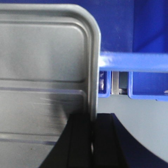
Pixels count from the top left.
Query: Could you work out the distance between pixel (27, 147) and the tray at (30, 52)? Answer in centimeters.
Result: 7.8 centimeters
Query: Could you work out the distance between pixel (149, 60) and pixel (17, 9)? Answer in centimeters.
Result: 11.2 centimeters
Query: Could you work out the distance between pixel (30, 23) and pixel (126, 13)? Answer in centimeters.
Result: 28.2 centimeters
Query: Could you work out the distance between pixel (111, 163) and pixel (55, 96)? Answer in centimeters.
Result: 6.5 centimeters
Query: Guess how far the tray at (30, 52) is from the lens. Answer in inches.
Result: 4.6 inches
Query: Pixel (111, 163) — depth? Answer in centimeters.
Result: 7.1 centimeters
